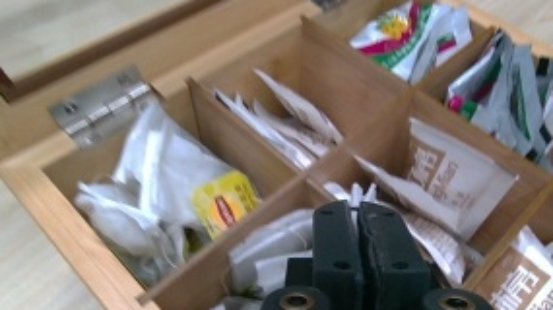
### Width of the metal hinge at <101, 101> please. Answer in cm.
2.0 cm

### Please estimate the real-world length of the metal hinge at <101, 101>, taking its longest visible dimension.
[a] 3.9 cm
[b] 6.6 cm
a

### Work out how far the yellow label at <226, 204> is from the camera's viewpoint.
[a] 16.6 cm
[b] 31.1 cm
a

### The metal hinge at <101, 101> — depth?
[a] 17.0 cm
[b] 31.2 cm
a

